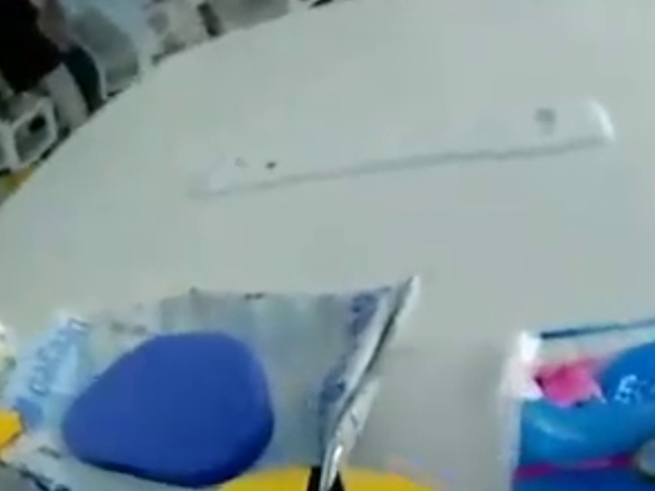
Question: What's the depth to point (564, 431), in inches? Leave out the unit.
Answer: 3.8

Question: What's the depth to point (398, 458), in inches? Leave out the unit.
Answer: 5.9

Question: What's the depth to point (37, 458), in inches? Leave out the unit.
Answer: 6.8

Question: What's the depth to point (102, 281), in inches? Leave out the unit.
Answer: 12.1

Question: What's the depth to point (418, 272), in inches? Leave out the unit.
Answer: 8.5

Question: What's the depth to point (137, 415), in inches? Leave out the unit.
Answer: 7.2

